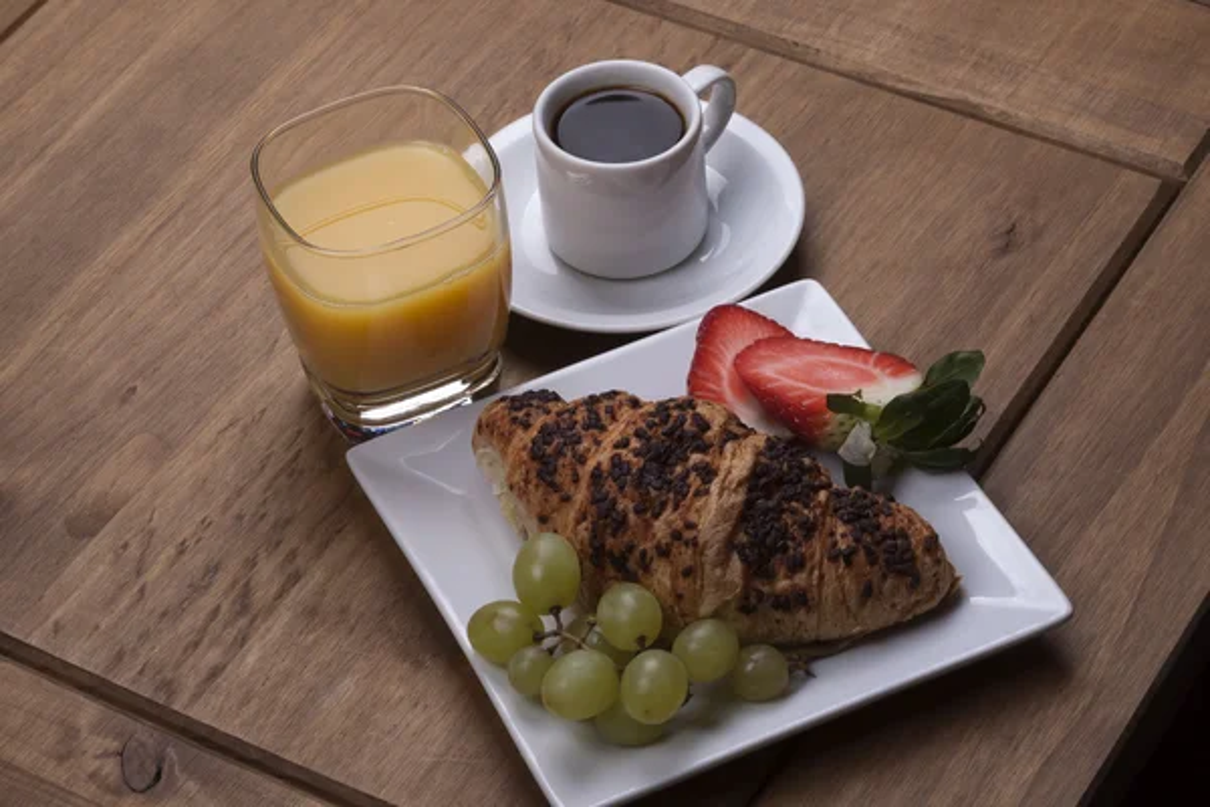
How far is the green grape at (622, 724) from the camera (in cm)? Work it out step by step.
Opposite edges: (598, 716), (655, 742)
Real span ≈ 2.0 cm
Span in pixels = √((655 - 598)² + (742 - 716)²) = 63 px
Focal length ≈ 2830 px
Depth = focal length · real span / span in pixels = 2830 · 2.0 / 63 = 89.8 cm
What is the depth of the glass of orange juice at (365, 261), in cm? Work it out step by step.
Opposite edges: (380, 88), (380, 434)
Real span ≈ 11.8 cm
Span in pixels = 434 - 88 = 346 px
Depth = focal length · real span / span in pixels = 2830 · 11.8 / 346 = 96.5 cm
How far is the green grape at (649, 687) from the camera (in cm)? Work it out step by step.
Opposite edges: (654, 649), (654, 725)
Real span ≈ 2.3 cm
Span in pixels = 725 - 649 = 76 px
Depth = focal length · real span / span in pixels = 2830 · 2.3 / 76 = 85.6 cm
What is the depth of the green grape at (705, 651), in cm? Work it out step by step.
Opposite edges: (671, 651), (739, 651)
Real span ≈ 2.1 cm
Span in pixels = 739 - 671 = 68 px
Depth = focal length · real span / span in pixels = 2830 · 2.1 / 68 = 87.4 cm
